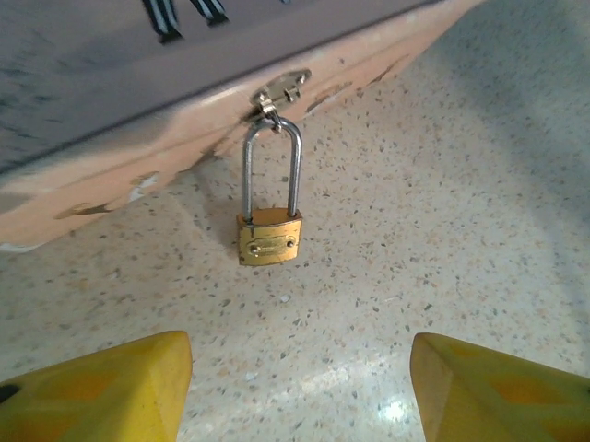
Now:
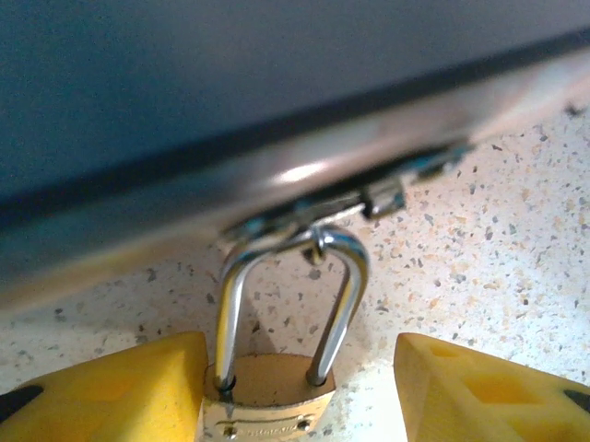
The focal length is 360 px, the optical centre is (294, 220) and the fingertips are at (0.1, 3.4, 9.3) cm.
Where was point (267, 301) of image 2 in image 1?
[261, 196]
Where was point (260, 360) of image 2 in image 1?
[263, 211]
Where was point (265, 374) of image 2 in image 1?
[267, 215]
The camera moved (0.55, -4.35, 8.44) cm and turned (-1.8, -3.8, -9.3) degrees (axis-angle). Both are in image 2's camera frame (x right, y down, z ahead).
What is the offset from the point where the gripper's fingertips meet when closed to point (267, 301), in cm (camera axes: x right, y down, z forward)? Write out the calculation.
In image 1: (261, 196)
Lens distortion: small
With the camera's turn undone = (261, 196) rotated by (1.8, 3.8, 9.3) degrees = (290, 182)
Shift in y = 182 - 301 = -119 px
Pixels from centre = 182 - 220 = -38 px
Depth = (focal length * move down - pixels from centre * move ahead) / shift = (360 * (-4.35) - (-38) * 8.44) / (-119) = (-1566 - (-320.72)) / (-119) = -1245.28 / (-119) = 10.5 cm
Right of the camera = (x - centre x) * depth / focal length = (267 - 294) * 10.5 / 360 = -0.8 cm
Down from the camera = (y - centre y) * depth / focal length = (301 - 220) * 10.5 / 360 = 2.4 cm
From the fingertips = (right, down, depth) - fingertips = (-0.8, 2.4, 10.5) - (0.1, 3.4, 9.3) = (-0.9, -1.0, 1.2) cm
Between the fingers? no
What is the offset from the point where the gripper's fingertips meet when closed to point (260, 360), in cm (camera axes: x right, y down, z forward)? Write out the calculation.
In image 1: (263, 211)
Lens distortion: small
With the camera's turn undone = (263, 211) rotated by (1.8, 3.8, 9.3) degrees = (290, 197)
Shift in y = 197 - 360 = -163 px
Pixels from centre = 197 - 220 = -23 px
Depth = (focal length * move down - pixels from centre * move ahead) / shift = (360 * (-4.35) - (-23) * 8.44) / (-163) = (-1566 - (-194.12)) / (-163) = -1371.88 / (-163) = 8.4 cm
Right of the camera = (x - centre x) * depth / focal length = (260 - 294) * 8.4 / 360 = -0.8 cm
Down from the camera = (y - centre y) * depth / focal length = (360 - 220) * 8.4 / 360 = 3.3 cm
From the fingertips = (right, down, depth) - fingertips = (-0.8, 3.3, 8.4) - (0.1, 3.4, 9.3) = (-0.9, -0.1, -0.9) cm
Between the fingers? yes
